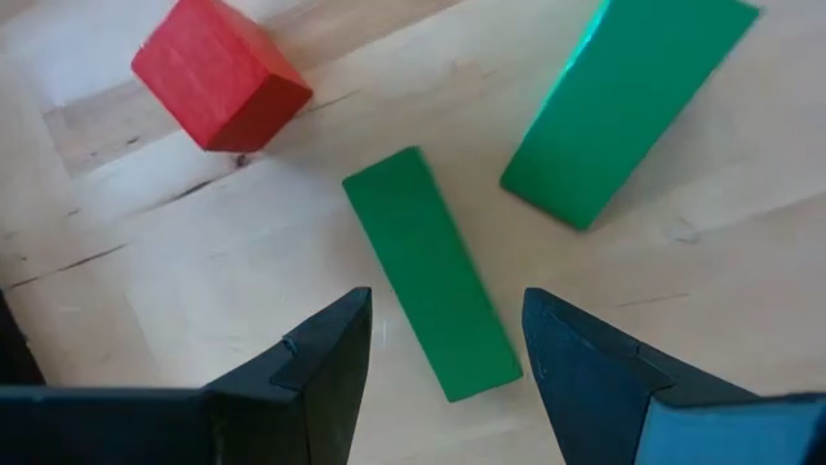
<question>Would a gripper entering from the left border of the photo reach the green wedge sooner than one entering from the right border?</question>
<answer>No</answer>
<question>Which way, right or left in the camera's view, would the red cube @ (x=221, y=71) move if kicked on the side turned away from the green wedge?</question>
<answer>Right</answer>
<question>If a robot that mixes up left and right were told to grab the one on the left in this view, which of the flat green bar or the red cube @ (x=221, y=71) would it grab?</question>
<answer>The flat green bar</answer>
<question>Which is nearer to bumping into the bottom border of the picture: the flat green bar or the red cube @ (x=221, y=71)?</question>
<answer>The flat green bar</answer>
